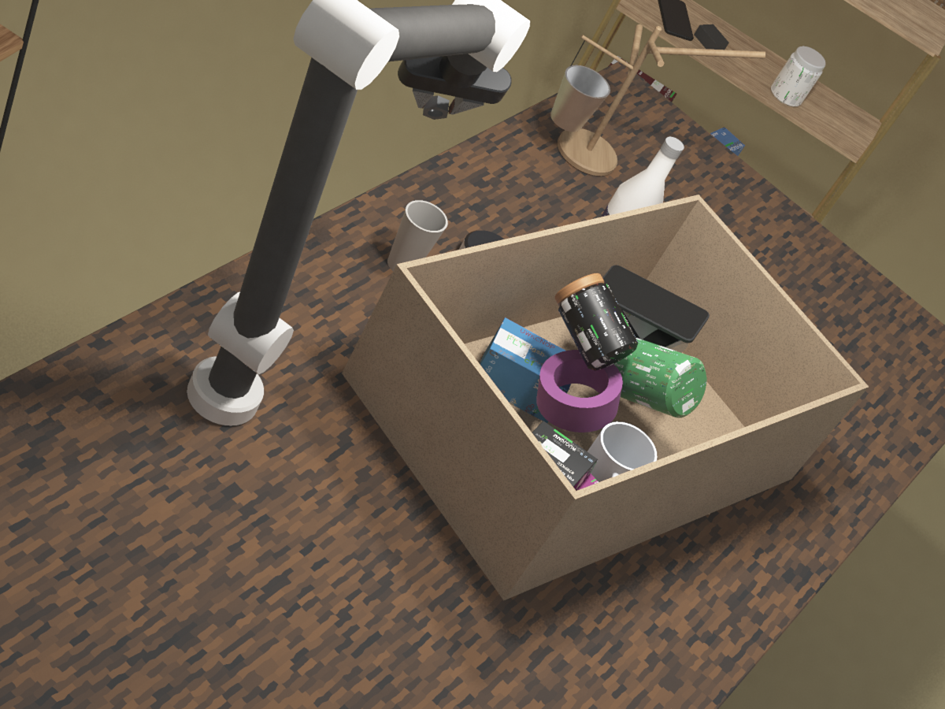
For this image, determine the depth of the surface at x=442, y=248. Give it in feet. The surface at x=442, y=248 is at a depth of 8.3 feet.
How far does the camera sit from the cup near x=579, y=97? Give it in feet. The camera is separated from the cup near x=579, y=97 by 8.9 feet.
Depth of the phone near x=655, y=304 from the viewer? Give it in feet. From where the picture was taken, the phone near x=655, y=304 is about 7.7 feet away.
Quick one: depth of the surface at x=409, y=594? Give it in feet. In camera coordinates, the surface at x=409, y=594 has a depth of 6.8 feet.
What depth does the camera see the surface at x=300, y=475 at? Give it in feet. In this image, the depth of the surface at x=300, y=475 is roughly 7.0 feet.
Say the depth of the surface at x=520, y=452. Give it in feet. The surface at x=520, y=452 sits 6.6 feet from the camera.
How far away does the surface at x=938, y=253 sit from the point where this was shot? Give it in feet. Relative to the camera, the surface at x=938, y=253 sits at a depth of 14.7 feet.
